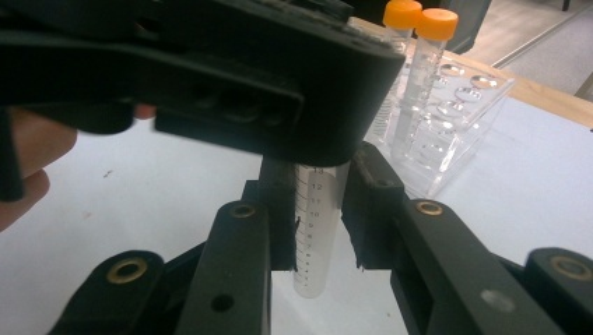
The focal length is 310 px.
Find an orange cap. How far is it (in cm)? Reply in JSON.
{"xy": [437, 23], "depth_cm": 16.5}
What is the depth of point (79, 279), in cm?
18.7
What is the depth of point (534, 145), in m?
0.274
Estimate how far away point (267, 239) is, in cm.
7.3
